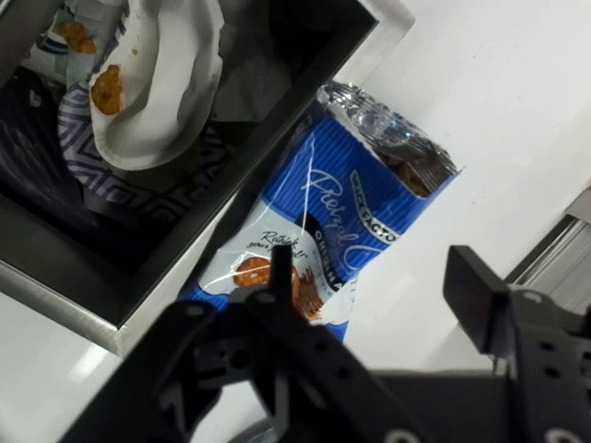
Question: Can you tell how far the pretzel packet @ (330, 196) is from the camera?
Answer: around 9.1 inches

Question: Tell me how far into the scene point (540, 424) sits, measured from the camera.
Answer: around 2.9 inches

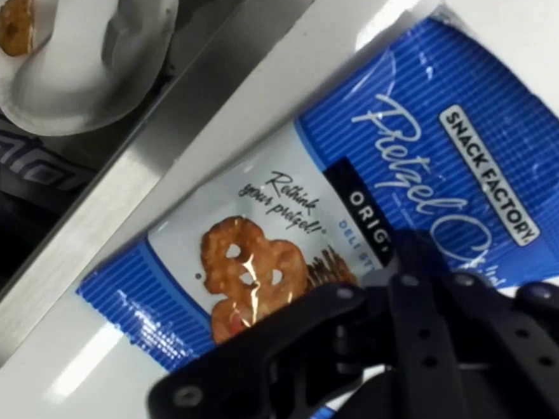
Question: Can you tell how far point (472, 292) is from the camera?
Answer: around 4.6 inches

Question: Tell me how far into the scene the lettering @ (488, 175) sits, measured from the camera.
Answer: around 6.1 inches

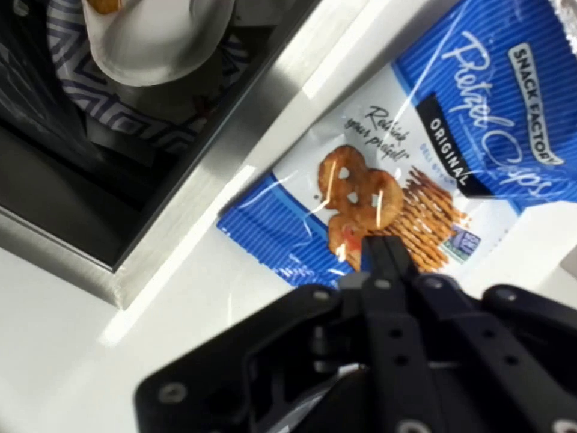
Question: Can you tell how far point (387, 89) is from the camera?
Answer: around 7.5 inches

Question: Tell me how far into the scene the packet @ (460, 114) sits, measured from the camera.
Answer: around 7.6 inches

